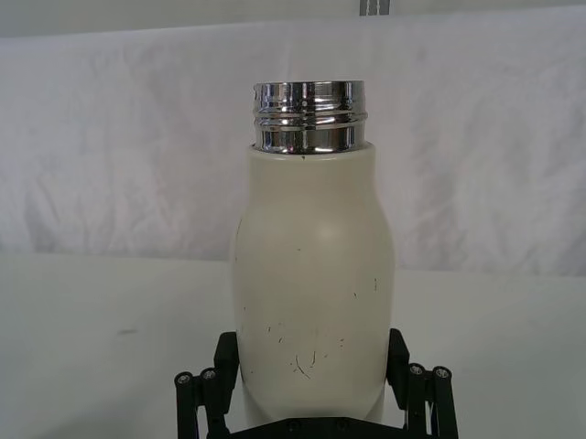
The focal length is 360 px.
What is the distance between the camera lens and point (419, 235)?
0.510 m

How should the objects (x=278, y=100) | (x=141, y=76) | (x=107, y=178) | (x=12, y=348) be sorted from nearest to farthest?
(x=278, y=100) → (x=12, y=348) → (x=141, y=76) → (x=107, y=178)

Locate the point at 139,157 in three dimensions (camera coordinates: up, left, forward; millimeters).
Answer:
(101, 233, 534)

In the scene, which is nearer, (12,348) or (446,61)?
(12,348)

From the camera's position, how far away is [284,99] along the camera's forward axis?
118 mm

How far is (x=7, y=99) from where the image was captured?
533mm

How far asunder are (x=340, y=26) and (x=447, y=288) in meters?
0.339

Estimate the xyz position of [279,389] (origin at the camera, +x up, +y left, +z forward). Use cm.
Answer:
(-6.5, 0.7, 14.3)

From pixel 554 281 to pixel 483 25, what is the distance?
12.27 inches

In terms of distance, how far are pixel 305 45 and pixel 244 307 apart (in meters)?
0.402

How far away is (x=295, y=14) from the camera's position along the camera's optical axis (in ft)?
2.150

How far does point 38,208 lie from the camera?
0.591 metres

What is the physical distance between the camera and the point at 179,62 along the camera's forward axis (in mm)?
477

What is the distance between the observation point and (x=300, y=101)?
4.58 inches

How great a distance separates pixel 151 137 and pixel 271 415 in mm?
469

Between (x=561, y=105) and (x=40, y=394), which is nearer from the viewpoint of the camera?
(x=40, y=394)

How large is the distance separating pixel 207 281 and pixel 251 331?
0.324m

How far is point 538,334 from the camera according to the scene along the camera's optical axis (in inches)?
13.18

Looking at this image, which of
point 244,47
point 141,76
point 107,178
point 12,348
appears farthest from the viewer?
point 107,178

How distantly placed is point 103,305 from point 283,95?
383mm

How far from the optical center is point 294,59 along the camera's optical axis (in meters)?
0.454

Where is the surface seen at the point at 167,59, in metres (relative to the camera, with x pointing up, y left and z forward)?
(0.222, 0.173, 0.479)

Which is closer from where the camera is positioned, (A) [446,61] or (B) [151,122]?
(A) [446,61]
